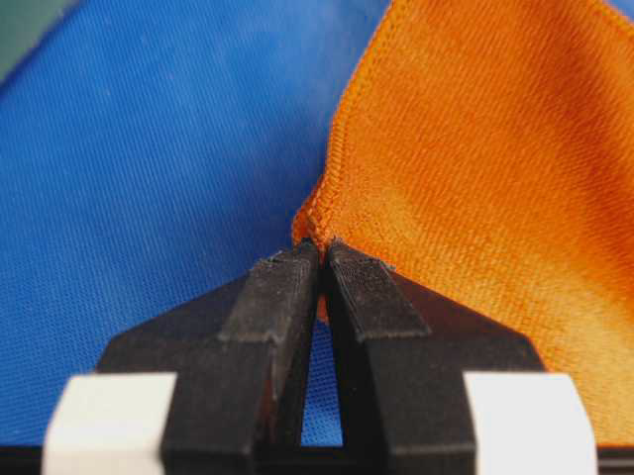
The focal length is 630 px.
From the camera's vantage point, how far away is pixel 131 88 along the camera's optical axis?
23.0 centimetres

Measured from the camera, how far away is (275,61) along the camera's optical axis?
0.769ft

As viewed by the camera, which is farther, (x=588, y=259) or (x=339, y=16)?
(x=339, y=16)

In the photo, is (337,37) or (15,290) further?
(337,37)

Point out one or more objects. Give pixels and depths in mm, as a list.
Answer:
- towel (475, 148): 208 mm

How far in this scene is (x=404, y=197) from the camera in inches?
7.87

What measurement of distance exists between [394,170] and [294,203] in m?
0.04

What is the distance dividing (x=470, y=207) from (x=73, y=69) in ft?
0.49

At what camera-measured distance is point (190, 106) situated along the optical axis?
0.749 ft

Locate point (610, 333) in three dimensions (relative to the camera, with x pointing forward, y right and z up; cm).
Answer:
(19.5, 9.5, -3.1)

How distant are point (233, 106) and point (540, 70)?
0.351 feet

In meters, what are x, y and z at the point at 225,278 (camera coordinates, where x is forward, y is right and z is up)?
(0.207, -0.026, -0.015)

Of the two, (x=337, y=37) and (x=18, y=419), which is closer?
(x=18, y=419)

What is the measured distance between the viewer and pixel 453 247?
0.20m

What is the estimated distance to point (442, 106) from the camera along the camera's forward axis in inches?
8.23

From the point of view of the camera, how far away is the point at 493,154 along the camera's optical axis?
0.21 meters

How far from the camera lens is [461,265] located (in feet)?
0.64

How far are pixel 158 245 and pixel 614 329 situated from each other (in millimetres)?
149
